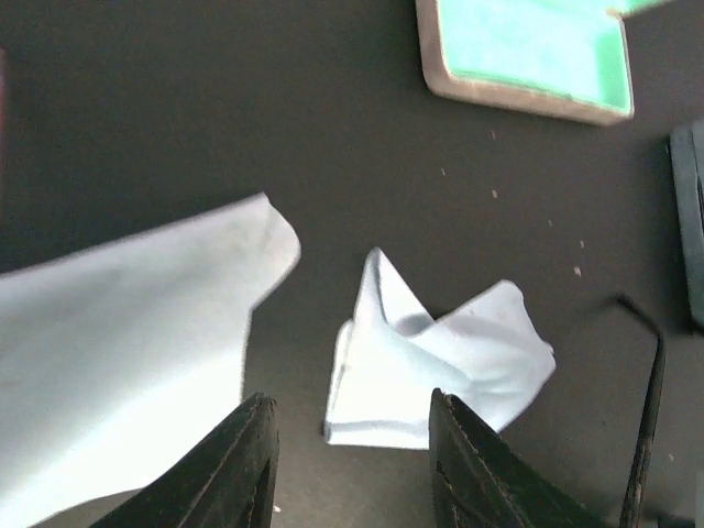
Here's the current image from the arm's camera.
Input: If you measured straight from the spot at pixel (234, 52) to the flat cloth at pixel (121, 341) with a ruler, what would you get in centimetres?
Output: Just about 11.3 cm.
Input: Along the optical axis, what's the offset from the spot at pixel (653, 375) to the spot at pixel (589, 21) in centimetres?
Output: The gap is 3.8 cm.
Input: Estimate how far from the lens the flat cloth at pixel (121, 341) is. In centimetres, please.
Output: I'd estimate 13.1 cm.
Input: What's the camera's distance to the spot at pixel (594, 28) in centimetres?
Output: Depth: 27.5 cm.
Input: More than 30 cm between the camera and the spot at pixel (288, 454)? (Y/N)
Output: N
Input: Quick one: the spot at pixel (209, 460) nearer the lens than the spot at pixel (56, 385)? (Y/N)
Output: Y
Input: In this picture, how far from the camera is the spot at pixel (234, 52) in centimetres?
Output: The depth is 16.4 cm.
